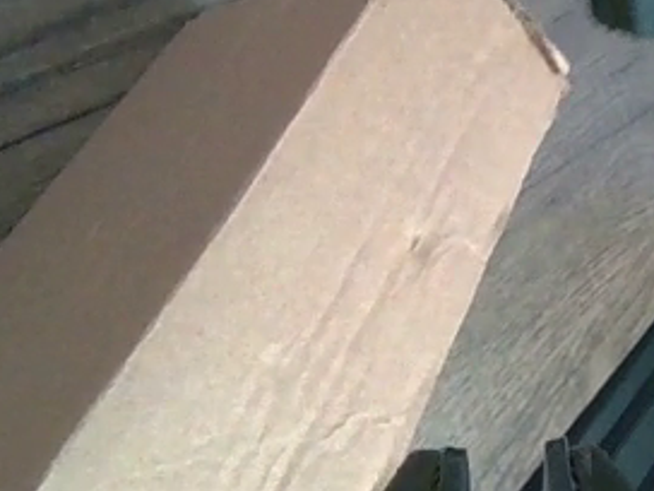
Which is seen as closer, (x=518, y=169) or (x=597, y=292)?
(x=518, y=169)

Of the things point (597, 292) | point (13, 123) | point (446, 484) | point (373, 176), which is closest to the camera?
point (446, 484)

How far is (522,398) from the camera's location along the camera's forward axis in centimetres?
33.5

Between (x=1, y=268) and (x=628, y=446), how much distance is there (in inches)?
10.06

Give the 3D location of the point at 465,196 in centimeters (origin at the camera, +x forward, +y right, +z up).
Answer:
(18.3, 2.7, 1.0)

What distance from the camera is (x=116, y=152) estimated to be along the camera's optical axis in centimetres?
21.7

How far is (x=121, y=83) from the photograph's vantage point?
0.812 ft

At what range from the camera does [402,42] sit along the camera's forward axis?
0.18 meters

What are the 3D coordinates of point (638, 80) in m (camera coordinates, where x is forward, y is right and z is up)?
(0.402, 0.139, 0.073)

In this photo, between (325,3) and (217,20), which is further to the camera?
(217,20)

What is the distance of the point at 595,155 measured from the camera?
1.230 ft

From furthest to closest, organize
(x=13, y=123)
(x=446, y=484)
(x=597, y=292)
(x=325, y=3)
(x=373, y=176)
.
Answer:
(x=597, y=292), (x=13, y=123), (x=325, y=3), (x=373, y=176), (x=446, y=484)

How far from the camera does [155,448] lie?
141 mm

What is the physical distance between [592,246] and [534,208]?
1.49 inches

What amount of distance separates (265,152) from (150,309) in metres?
0.03

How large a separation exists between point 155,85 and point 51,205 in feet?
0.12

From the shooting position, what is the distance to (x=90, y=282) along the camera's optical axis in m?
0.17

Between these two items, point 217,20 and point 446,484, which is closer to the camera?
point 446,484

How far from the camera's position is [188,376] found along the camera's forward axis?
5.75 inches

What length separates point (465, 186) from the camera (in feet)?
0.60

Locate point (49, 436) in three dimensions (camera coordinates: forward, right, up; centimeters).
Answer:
(14.1, -3.7, -2.6)

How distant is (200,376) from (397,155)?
5.5 cm

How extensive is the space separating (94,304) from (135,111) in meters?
0.08
